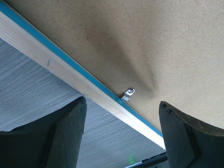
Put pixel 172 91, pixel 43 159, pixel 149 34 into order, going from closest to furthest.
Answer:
pixel 43 159, pixel 149 34, pixel 172 91

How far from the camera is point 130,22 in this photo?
107mm

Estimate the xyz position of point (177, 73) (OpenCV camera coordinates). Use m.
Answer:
(0.065, -0.010, 0.144)

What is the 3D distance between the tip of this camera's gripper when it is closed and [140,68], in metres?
0.038

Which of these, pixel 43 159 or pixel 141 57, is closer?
pixel 43 159

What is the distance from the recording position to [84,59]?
0.414ft

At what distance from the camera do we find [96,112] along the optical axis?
18.1cm

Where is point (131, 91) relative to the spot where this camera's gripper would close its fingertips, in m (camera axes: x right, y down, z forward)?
(0.009, -0.011, 0.006)

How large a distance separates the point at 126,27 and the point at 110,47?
0.019 metres

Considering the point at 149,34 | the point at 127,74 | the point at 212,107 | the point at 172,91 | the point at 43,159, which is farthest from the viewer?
the point at 212,107

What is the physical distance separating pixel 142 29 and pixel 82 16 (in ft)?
0.142

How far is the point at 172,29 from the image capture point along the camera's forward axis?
0.113 m

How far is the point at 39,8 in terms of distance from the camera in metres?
0.099

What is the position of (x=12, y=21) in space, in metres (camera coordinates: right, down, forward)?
(-0.060, -0.038, 0.096)

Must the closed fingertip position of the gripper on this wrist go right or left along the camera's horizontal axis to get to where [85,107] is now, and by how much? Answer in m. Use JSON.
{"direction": "left", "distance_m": 0.036}

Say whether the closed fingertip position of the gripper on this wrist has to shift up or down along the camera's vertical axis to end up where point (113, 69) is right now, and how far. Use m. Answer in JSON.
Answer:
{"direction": "up", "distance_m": 0.032}

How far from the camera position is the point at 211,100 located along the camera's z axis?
0.588ft

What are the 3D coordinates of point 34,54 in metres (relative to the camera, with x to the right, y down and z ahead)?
(-0.054, -0.021, 0.111)

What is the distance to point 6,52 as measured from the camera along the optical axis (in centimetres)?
12.1

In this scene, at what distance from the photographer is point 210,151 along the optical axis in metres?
0.057

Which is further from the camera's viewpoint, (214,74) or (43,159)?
(214,74)

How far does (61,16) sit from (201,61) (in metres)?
0.125

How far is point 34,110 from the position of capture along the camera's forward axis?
0.167 meters

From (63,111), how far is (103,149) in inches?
6.53

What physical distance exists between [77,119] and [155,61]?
82 millimetres

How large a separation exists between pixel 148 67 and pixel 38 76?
9.8 centimetres

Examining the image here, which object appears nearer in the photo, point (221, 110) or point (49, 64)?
point (49, 64)
